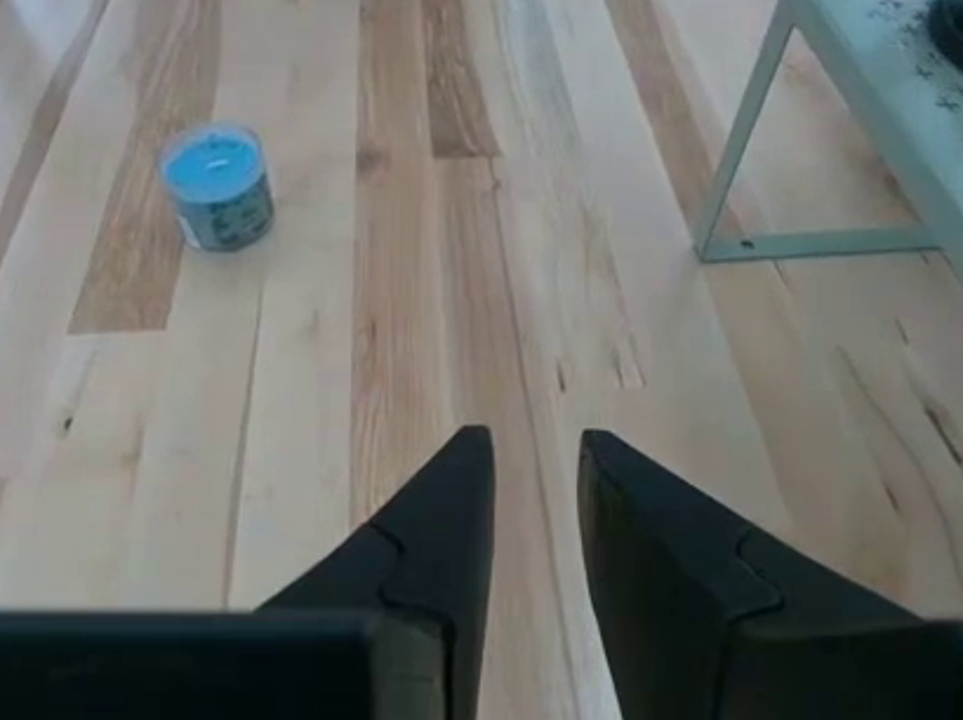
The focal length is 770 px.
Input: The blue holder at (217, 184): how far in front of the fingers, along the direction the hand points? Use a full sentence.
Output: The fingertips would come level with the blue holder at (217, 184) after a forward move of 271 mm.
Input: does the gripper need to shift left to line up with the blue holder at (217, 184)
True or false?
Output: true
